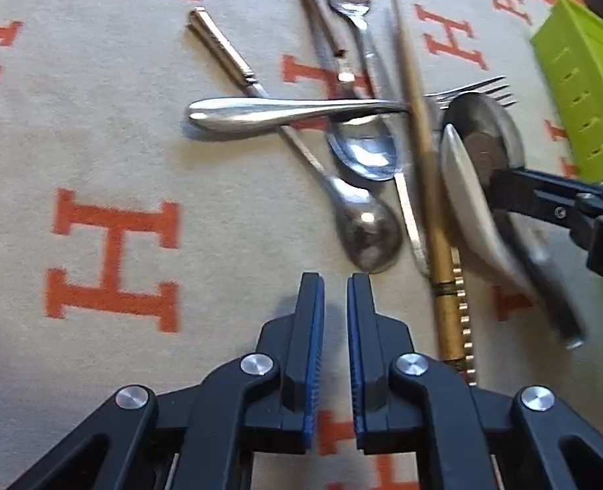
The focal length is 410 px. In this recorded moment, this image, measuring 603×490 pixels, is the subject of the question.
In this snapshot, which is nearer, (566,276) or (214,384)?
(214,384)

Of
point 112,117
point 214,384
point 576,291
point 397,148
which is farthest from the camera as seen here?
point 576,291

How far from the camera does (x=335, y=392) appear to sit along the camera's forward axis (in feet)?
0.44

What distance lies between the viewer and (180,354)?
123 mm

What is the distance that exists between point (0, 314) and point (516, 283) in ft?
0.64

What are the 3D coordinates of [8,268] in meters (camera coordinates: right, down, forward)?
(-0.098, 0.013, 0.111)

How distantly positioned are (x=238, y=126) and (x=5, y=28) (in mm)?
125

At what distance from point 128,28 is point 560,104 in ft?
0.88

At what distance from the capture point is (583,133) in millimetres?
207

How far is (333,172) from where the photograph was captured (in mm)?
159

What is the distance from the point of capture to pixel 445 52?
20.7cm

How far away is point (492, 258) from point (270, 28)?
144 mm

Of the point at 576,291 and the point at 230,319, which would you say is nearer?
the point at 230,319

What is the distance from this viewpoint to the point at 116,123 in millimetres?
138

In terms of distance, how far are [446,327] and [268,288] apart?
0.232ft

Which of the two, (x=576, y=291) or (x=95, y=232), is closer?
(x=95, y=232)

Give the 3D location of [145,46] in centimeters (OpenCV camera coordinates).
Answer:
(-6.9, -8.1, 15.0)

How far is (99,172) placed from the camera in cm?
13.1

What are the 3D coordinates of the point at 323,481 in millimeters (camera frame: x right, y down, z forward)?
(5, 82, 122)

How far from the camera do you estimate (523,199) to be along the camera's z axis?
15.6cm

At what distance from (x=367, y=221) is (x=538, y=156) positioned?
0.429 ft

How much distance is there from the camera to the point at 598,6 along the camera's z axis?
0.56 meters

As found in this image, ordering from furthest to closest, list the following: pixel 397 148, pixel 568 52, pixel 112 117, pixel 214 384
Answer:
pixel 568 52 > pixel 397 148 > pixel 112 117 > pixel 214 384
